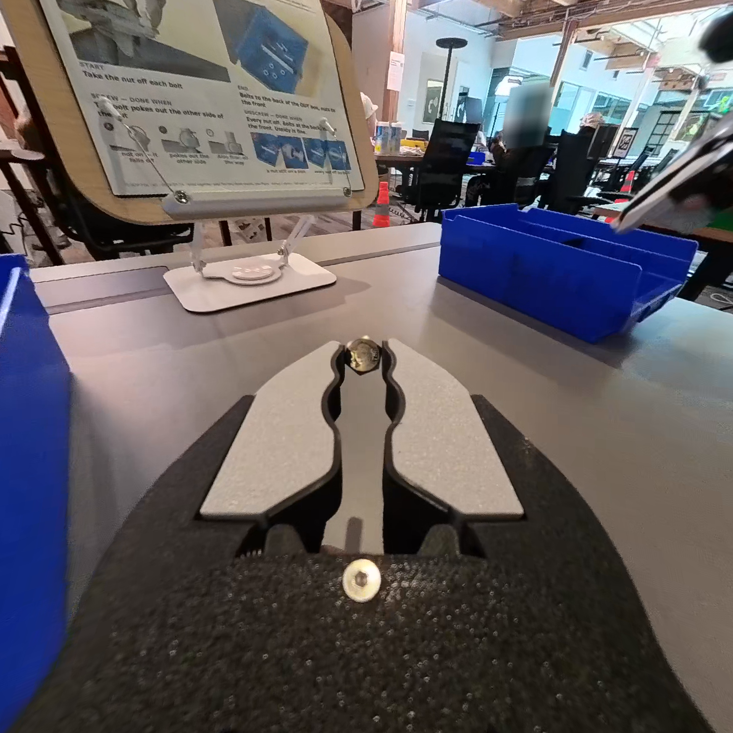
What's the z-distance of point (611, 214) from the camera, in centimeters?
Maybe 141.5 cm.
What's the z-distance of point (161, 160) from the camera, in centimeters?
Maybe 29.5 cm.
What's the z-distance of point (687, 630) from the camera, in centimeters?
Maybe 15.8 cm.
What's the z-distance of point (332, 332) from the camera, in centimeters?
Maybe 37.1 cm.
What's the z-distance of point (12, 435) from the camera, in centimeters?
Maybe 13.8 cm.
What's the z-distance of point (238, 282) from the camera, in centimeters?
Maybe 44.8 cm.
